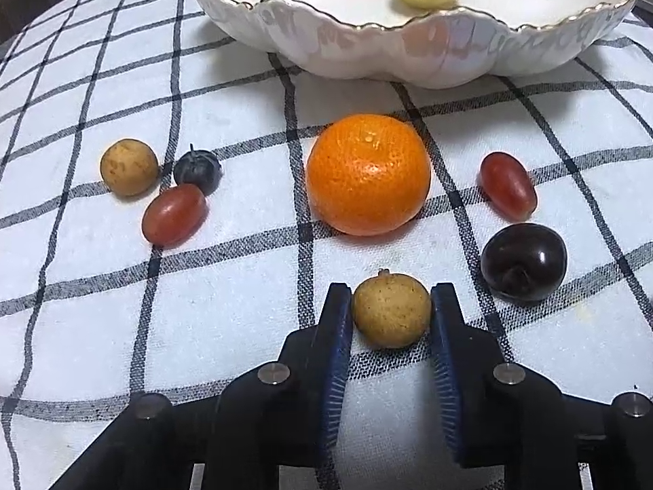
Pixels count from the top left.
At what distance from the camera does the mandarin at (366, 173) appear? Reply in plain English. I'd estimate 0.133 meters.
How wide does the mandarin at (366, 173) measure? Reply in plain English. It measures about 0.042 meters.
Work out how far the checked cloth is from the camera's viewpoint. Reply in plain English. Approximately 0.110 meters.
